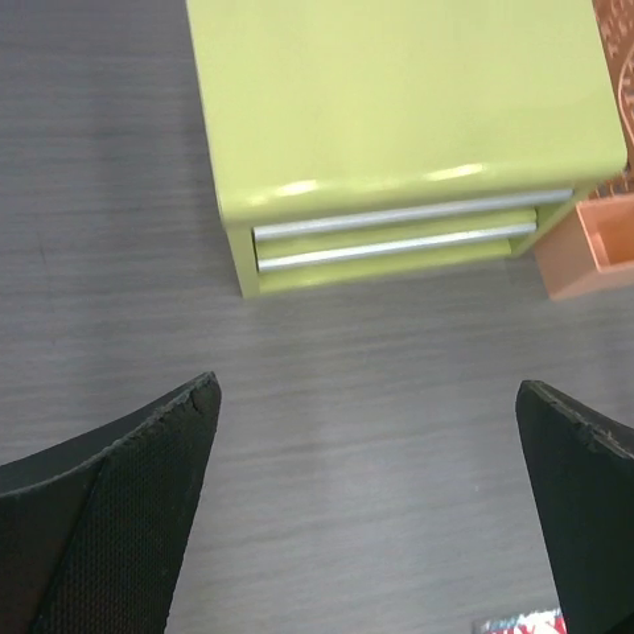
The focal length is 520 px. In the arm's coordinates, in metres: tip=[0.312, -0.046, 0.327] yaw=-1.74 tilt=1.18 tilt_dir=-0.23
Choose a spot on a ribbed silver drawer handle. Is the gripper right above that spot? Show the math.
Ribbed silver drawer handle: at (355, 221)
Where the gripper would land: (319, 445)
Offset right in the image ~ 0.012 m
Offset up in the image ~ 0.138 m
Image right, in the arm's axes = (cos(yaw), sin(yaw)) = (cos(-1.74), sin(-1.74)) = (-0.168, -0.986)
Image up, in the arm's axes = (-sin(yaw), cos(yaw)) = (0.986, -0.168)
Move = offset right * image right + offset up * image up = 0.012 * (-0.168, -0.986) + 0.138 * (0.986, -0.168) = (0.134, -0.035) m
Goal = tip + move = (0.312, -0.046) + (0.134, -0.035) = (0.446, -0.081) m
Distance to move = sqrt(0.134**2 + (-0.035)**2) = 0.138 m
Lined up (within 0.02 m)? 0.138 >= 0.02, so no
